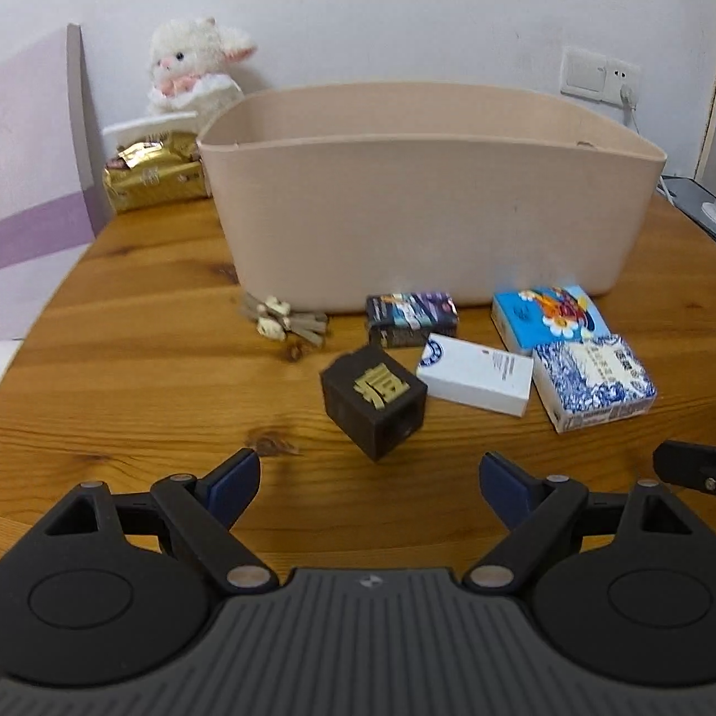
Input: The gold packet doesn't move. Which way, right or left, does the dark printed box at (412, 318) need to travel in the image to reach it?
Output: left
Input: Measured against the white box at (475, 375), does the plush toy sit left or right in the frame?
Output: left
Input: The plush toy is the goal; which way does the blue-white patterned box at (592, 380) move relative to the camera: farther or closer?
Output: farther
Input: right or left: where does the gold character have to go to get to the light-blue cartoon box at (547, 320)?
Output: right
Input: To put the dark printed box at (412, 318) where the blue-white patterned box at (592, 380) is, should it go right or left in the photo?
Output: right
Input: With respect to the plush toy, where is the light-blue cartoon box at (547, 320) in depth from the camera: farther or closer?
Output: closer
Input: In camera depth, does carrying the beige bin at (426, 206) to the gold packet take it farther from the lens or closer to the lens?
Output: farther
